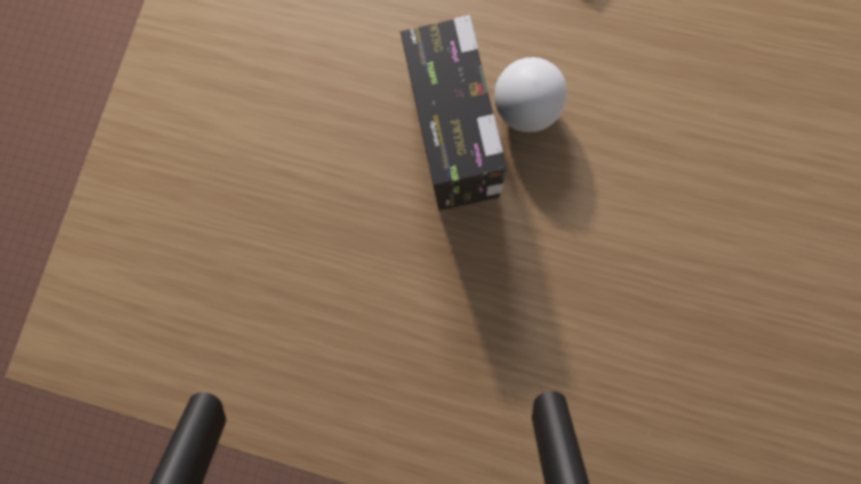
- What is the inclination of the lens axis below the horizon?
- Approx. 80 deg.
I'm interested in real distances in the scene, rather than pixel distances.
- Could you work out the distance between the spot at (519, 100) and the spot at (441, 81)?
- Approx. 0.065 m.
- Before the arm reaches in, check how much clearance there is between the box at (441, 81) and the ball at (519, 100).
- Approx. 0.011 m.
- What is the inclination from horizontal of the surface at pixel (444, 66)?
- Approx. 0 deg.
